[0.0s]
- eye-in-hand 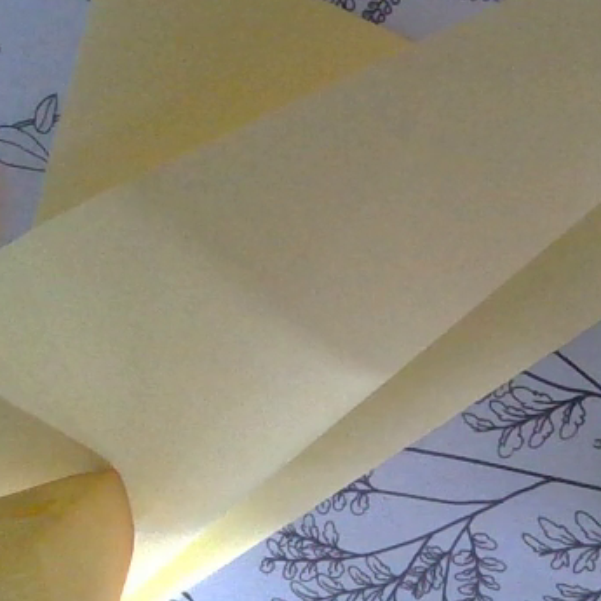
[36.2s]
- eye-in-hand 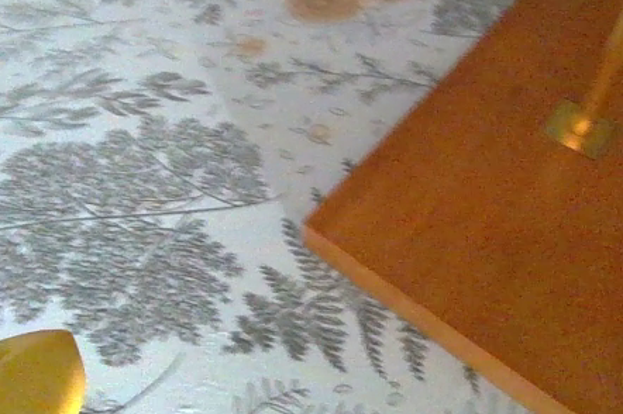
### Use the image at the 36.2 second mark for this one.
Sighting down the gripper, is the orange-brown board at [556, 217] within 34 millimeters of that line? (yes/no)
no

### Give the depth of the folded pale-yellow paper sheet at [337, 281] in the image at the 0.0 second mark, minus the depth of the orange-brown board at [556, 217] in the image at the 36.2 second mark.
-120 millimeters

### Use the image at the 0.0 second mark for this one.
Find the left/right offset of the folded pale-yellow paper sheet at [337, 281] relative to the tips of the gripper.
6 millimeters to the left

